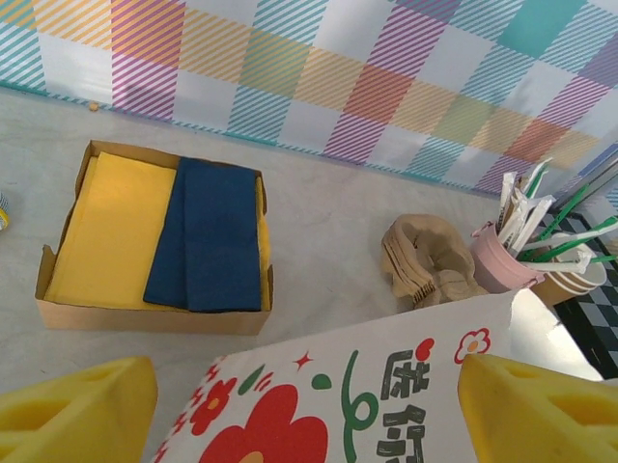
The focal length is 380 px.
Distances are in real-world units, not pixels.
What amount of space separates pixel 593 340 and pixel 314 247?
0.446m

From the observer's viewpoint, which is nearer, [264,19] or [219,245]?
[219,245]

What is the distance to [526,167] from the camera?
30.75 inches

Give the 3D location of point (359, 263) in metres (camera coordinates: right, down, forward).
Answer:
(0.080, 0.044, 0.539)

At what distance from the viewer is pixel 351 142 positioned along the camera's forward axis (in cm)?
68.2

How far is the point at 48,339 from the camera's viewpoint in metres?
0.345

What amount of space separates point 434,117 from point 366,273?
319 millimetres

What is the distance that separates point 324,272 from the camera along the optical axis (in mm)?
508

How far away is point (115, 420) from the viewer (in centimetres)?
7.5

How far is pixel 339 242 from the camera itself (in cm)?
55.2

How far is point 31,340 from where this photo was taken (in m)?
0.339

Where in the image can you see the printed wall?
[338, 395]

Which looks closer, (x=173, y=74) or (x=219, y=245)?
(x=219, y=245)

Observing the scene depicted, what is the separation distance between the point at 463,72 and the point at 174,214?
1.615ft

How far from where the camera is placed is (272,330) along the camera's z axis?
1.406 ft

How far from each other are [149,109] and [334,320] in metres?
0.427

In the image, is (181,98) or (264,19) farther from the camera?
(181,98)

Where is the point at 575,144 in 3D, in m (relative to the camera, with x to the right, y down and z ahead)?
(0.543, -0.177, 0.749)
